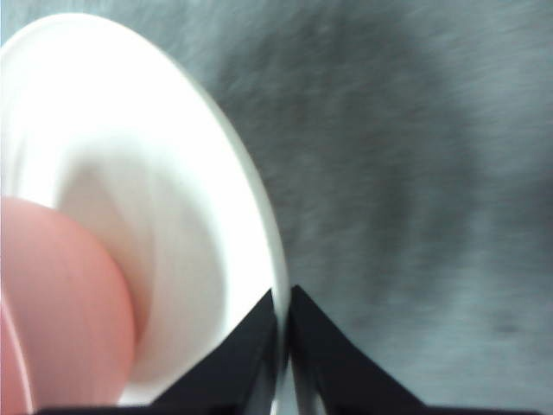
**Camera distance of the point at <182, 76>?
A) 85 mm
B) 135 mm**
B) 135 mm

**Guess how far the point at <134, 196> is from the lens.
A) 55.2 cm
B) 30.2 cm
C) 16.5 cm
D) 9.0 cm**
C) 16.5 cm

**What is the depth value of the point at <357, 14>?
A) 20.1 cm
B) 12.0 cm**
A) 20.1 cm

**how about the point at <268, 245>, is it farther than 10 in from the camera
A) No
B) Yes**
A) No

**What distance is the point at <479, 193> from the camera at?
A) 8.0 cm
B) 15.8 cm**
B) 15.8 cm

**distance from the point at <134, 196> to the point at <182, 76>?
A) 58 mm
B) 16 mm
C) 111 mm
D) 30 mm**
A) 58 mm

